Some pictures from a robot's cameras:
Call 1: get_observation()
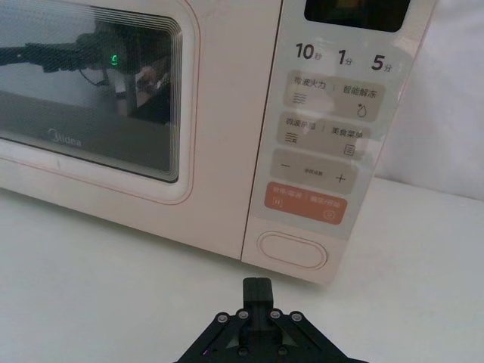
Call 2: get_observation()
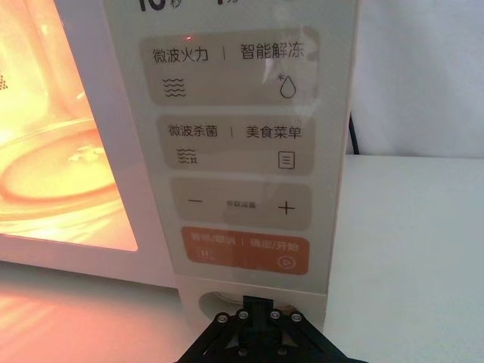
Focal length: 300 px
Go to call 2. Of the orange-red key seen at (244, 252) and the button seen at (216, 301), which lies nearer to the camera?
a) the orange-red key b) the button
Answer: a
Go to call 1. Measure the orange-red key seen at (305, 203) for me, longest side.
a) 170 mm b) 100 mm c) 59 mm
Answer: c
